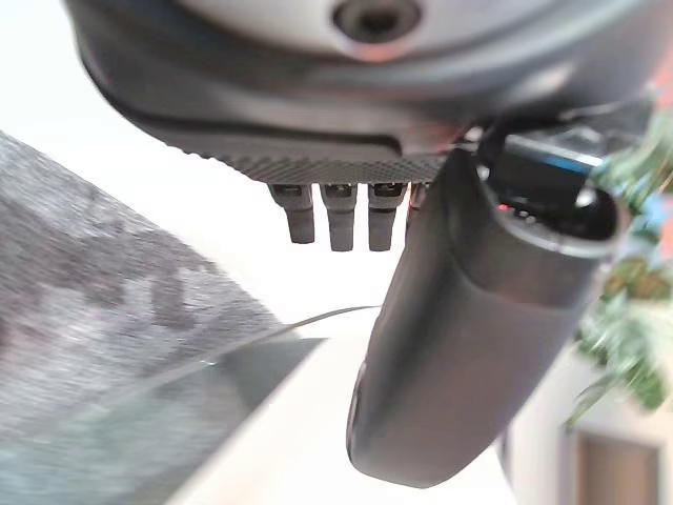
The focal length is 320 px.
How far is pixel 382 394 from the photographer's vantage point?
7.3 centimetres

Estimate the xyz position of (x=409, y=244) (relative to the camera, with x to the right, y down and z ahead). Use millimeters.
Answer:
(11, -4, 65)

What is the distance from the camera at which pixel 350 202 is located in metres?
0.157

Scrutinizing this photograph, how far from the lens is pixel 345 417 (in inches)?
10.21

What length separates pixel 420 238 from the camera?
61 millimetres

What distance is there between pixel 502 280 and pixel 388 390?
0.119 ft

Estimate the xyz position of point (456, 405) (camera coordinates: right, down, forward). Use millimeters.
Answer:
(21, 29, 66)

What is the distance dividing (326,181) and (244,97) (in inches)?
1.50

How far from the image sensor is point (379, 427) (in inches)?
3.04

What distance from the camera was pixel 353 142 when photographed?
0.203 ft

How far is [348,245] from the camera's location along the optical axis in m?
0.194

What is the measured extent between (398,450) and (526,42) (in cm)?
8.5

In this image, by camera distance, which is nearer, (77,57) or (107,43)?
(107,43)

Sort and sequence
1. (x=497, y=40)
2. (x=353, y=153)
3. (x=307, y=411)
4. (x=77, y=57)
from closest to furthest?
(x=497, y=40), (x=353, y=153), (x=307, y=411), (x=77, y=57)

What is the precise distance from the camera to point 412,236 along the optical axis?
2.50 inches

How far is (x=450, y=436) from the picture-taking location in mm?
71

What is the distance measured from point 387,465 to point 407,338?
0.042m

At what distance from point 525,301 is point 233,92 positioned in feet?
0.193

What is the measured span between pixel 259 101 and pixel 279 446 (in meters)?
0.223

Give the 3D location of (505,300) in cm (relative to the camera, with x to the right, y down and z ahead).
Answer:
(2.5, 0.6, 5.2)

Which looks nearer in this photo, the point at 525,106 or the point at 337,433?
the point at 525,106

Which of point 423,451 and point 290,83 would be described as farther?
point 423,451

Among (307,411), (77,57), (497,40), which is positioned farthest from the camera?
(77,57)
